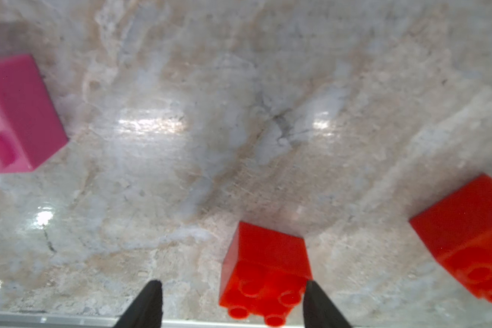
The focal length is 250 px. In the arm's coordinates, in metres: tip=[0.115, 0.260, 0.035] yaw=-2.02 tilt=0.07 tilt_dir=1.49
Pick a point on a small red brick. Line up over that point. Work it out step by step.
Small red brick: pixel (264, 273)
Spot straight below the gripper: (239, 285)
Error right in the picture ≈ 0.010 m
Error up in the picture ≈ 0.005 m
Picture right, in the arm's axes = (cos(yaw), sin(yaw)) = (cos(-2.02), sin(-2.02)) = (-0.434, -0.901)
Picture up, in the arm's axes = (-sin(yaw), cos(yaw)) = (0.901, -0.434)
Move = error right · picture right + error up · picture up = 0.010 · (-0.434, -0.901) + 0.005 · (0.901, -0.434) = (0.000, -0.011) m
Target = tip + move = (0.115, 0.260) + (0.000, -0.011) = (0.115, 0.249) m
Length of the move = √(0.000² + (-0.011)²) = 0.011 m
Lined up to begin with (within 0.02 m)? 0.011 < 0.02, so yes
